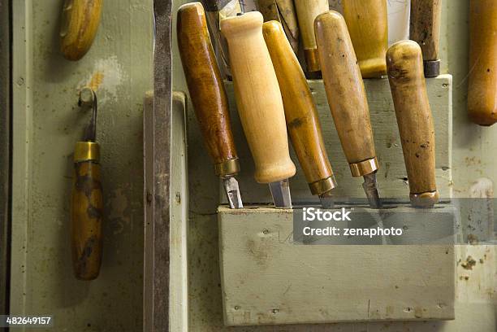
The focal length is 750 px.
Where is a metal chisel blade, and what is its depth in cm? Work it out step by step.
Pixel: (372, 190)
Endpoints: (368, 174), (376, 207)
Size in the image = √((376 - 368)² + (207 - 174)²) = 34 px
Physical size ≈ 2.6 cm
Distance from the camera = focal length × physical size / size in the image = 750 × 2.6 / 34 = 57.4 cm
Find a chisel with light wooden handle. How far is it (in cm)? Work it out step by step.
Pixel: (347, 100)
Endpoints: (326, 12), (374, 207)
Size in the image = √((374 - 326)² + (207 - 12)²) = 201 px
Physical size ≈ 14.5 cm
Distance from the camera = focal length × physical size / size in the image = 750 × 14.5 / 201 = 54.1 cm
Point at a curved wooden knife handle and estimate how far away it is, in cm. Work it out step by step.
Pixel: (300, 109)
Endpoints: (272, 21), (324, 192)
Size in the image = √((324 - 272)² + (192 - 21)²) = 179 px
Physical size ≈ 13.1 cm
Distance from the camera = focal length × physical size / size in the image = 750 × 13.1 / 179 = 54.9 cm
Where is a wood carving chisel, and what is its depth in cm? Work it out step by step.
Pixel: (260, 104)
Endpoints: (240, 15), (283, 207)
Size in the image = √((283 - 240)² + (207 - 15)²) = 197 px
Physical size ≈ 14.1 cm
Distance from the camera = focal length × physical size / size in the image = 750 × 14.1 / 197 = 53.7 cm
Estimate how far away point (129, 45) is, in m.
0.628
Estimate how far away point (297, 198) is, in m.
0.584
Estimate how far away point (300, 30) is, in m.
0.587
